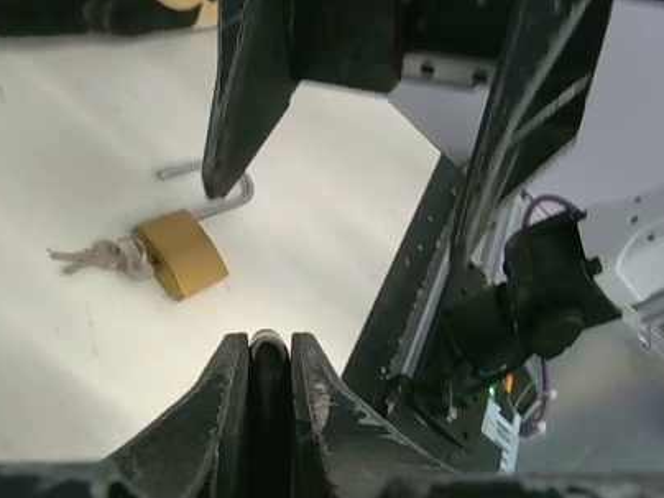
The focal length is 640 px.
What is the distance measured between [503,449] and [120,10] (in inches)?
18.25

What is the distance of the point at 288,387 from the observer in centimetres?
12.3

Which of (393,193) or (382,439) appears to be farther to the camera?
(393,193)

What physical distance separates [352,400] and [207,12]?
51.7cm

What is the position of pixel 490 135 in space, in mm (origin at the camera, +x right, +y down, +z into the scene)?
(43, -31, 181)

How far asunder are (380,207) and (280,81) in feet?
1.264

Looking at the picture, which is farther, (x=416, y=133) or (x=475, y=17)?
(x=416, y=133)

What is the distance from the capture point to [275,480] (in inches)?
4.57

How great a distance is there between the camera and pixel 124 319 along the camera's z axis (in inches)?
15.09

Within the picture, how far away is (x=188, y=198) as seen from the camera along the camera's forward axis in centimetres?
46.6

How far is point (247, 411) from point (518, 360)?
0.451 metres

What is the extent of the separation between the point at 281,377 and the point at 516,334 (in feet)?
1.356

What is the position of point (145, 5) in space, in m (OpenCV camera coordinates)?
(-0.144, -0.188, 0.487)

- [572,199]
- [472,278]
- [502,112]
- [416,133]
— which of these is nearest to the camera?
[502,112]

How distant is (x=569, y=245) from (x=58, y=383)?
356 millimetres

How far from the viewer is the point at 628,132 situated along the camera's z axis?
2.433 ft

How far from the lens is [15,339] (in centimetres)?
33.5

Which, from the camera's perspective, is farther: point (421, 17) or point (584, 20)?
point (421, 17)

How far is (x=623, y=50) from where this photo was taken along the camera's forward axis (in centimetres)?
69.2

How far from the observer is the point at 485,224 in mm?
197

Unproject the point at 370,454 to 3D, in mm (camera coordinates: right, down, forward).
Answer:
(5, 25, 79)

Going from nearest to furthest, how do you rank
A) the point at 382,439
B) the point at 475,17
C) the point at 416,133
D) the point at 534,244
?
the point at 382,439, the point at 475,17, the point at 534,244, the point at 416,133

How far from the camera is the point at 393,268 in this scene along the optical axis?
585mm
